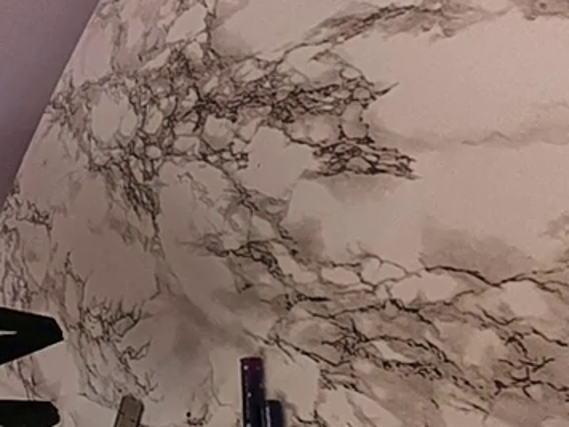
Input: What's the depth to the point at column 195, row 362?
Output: around 31.8 centimeters
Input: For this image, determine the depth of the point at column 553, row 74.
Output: around 23.0 centimeters
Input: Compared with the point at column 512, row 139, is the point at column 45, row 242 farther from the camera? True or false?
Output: true
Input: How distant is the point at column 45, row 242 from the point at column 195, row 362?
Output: around 28.1 centimeters
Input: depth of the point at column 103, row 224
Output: around 44.8 centimeters
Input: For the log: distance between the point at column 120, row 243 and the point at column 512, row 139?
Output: around 30.0 centimeters
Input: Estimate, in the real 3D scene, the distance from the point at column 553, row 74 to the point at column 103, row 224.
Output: around 36.0 centimeters
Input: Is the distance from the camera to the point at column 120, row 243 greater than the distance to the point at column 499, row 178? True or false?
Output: true
